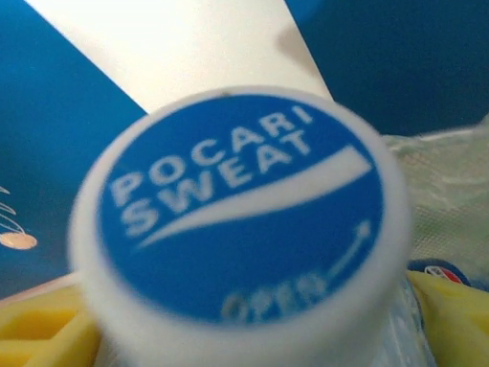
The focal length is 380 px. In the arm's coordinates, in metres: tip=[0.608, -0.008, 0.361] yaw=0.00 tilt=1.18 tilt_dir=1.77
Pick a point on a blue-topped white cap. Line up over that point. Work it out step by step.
Blue-topped white cap: pixel (241, 224)
Going straight down, the gripper lands at: (271, 289)
Gap right in the image ~ 0.013 m (measured parallel to the ground, though from here the point appears left of the landing spot)
Gap up in the image ~ -0.004 m
Image right, in the arm's axes = (cos(yaw), sin(yaw)) = (cos(0.00), sin(0.00)) = (1.000, 0.000)
Image up, in the arm's axes = (-sin(yaw), cos(yaw)) = (0.000, 1.000)
Move = gap right * image right + gap up * image up = 0.013 * (1.000, 0.000) + (-0.004) * (0.000, 1.000) = (0.013, -0.004) m
Goal = tip + move = (0.608, -0.008) + (0.013, -0.004) = (0.621, -0.012) m
Length of the move = sqrt(0.013**2 + (-0.004)**2) = 0.014 m
Lined up before moving (within 0.02 m)? 0.014 < 0.02, so yes
